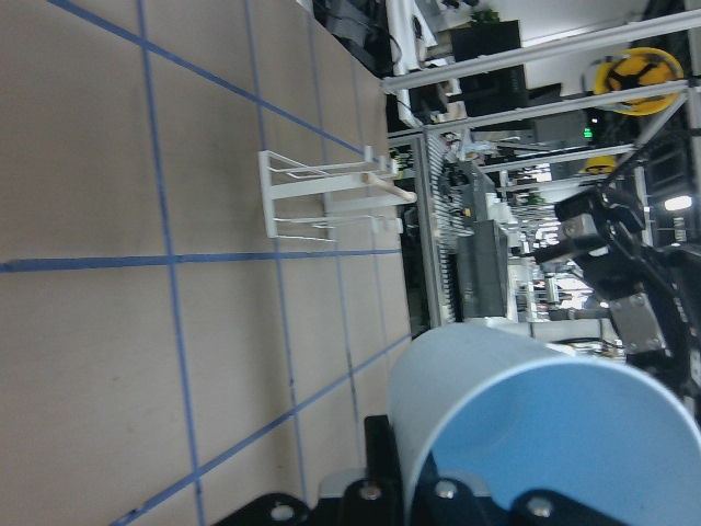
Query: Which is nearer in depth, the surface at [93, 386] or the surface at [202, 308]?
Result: The closer one is the surface at [93, 386].
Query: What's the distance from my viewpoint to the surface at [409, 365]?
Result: It's about 0.179 metres away.
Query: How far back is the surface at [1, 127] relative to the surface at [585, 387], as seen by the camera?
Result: The surface at [1, 127] is farther by 0.231 metres.
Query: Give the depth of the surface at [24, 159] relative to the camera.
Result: Estimated at 0.414 metres.
